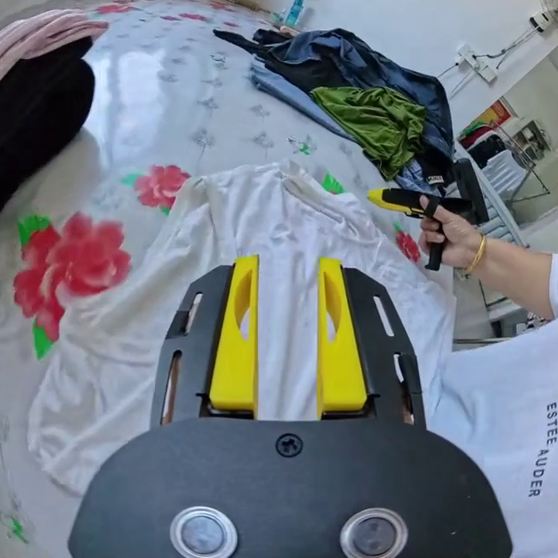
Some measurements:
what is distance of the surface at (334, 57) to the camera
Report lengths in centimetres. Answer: 61.8cm.
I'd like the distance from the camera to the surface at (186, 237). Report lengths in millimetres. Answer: 287mm.
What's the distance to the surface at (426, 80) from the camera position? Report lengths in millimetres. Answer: 688mm.
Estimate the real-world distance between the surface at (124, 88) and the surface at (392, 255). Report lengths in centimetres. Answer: 64.4cm.
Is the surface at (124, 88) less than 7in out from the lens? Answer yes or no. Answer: No.
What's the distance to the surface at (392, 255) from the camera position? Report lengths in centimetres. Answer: 42.5cm.
